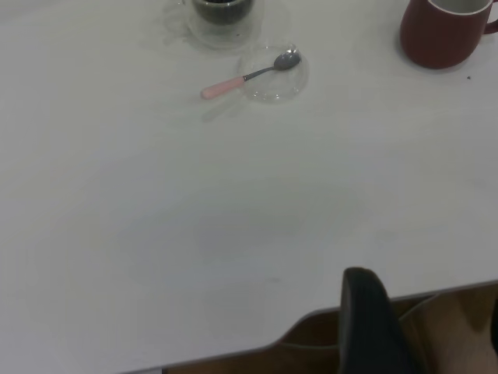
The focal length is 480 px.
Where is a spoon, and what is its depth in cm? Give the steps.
Position in the image: (288, 60)
Edge pixels: (204, 98), (299, 54)
Span in the image = √((299 − 204)² + (98 − 54)²) = 105 px
Real span ≈ 13.2 cm
Distance = focal length × real span ÷ span in the image = 480 × 13.2 ÷ 105 = 60.3 cm
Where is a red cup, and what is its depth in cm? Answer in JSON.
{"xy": [441, 31], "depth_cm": 52.9}
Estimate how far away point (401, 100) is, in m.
0.570
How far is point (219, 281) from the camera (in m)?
0.482
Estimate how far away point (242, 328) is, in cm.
46.2
